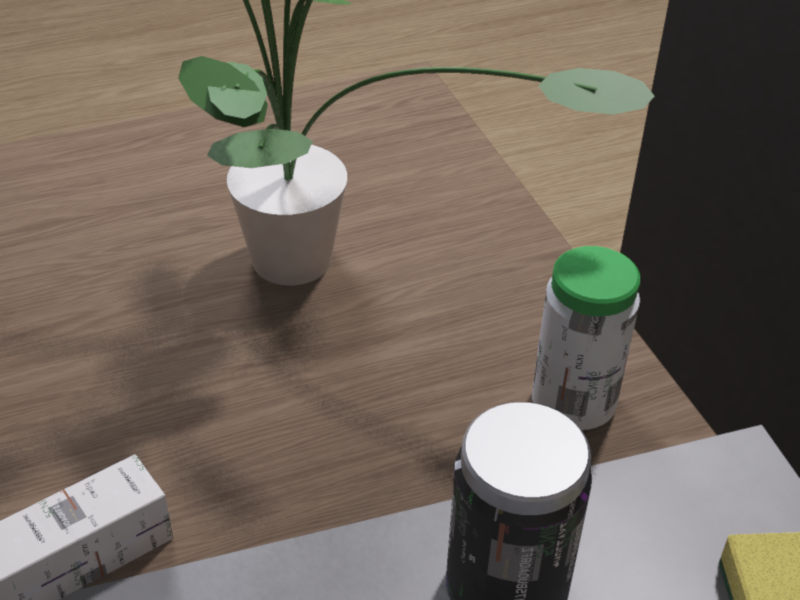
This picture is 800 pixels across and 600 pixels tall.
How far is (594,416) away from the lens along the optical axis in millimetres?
792

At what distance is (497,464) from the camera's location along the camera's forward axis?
2.009 ft

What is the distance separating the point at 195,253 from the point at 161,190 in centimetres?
9.1

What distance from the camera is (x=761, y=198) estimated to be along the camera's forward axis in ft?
3.840

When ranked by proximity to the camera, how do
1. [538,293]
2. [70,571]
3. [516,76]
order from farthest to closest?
[538,293]
[516,76]
[70,571]

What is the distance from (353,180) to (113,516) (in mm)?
418

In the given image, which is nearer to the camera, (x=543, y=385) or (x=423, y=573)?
(x=423, y=573)

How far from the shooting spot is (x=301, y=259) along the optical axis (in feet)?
2.914

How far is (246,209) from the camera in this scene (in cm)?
85.6

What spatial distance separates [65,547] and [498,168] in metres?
0.522

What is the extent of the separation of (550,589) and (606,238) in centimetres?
138.7

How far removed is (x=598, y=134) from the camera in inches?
87.30

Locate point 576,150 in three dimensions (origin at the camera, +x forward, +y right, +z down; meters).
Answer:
(2.177, 0.331, -0.280)

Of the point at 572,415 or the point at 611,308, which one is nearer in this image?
the point at 611,308

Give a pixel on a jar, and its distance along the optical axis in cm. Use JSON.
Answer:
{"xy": [518, 505], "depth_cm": 60.0}

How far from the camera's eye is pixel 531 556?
0.625 m

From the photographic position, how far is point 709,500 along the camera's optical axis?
763 millimetres

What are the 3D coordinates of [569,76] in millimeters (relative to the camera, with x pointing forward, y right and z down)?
(728, 106, -140)
